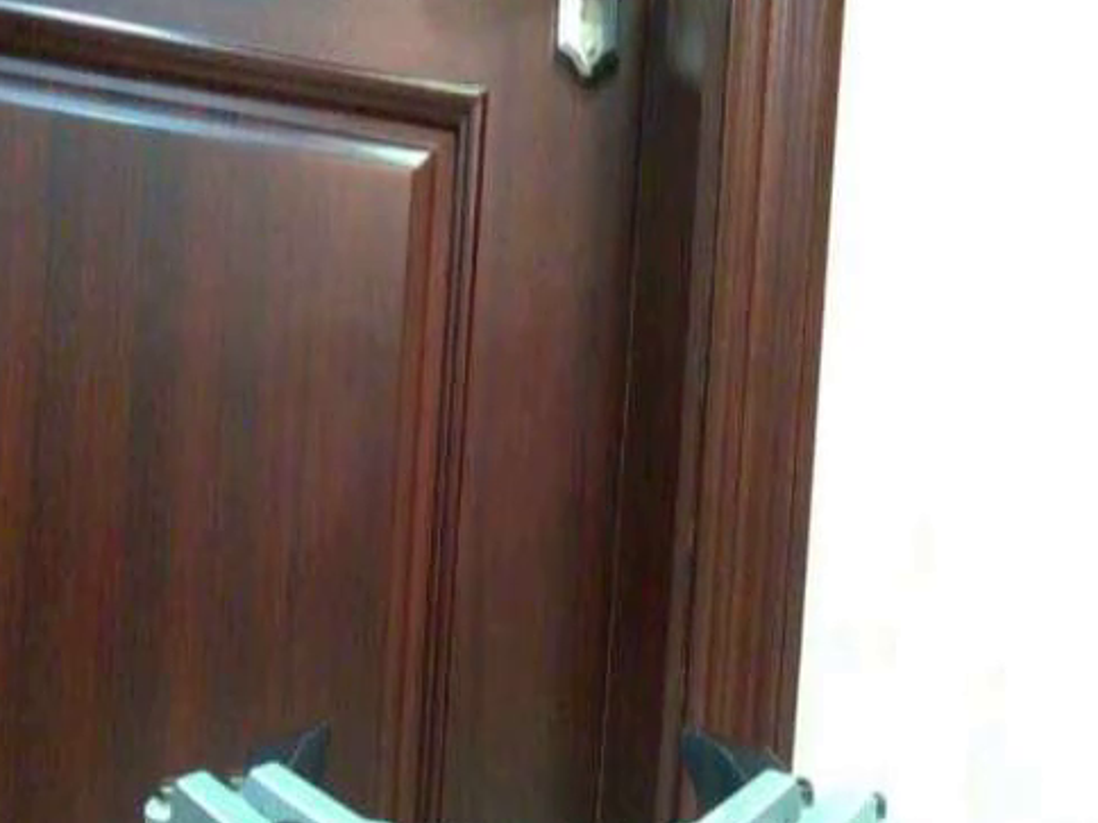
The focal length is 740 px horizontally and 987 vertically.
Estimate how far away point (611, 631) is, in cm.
53.0
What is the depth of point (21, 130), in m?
0.471
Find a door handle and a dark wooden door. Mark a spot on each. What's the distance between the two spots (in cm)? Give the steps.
Door handle: at (588, 5), depth ≈ 51.7 cm
Dark wooden door: at (121, 447), depth ≈ 48.7 cm
Offset across the image ≈ 39.1 cm
Depth offset = 51.7 - 48.7 = 3.0 cm
Straight-line distance = √(offset across the image² + depth offset²) = √(39.1² + 3.0²) = 39.2 cm
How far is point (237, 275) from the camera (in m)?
0.496
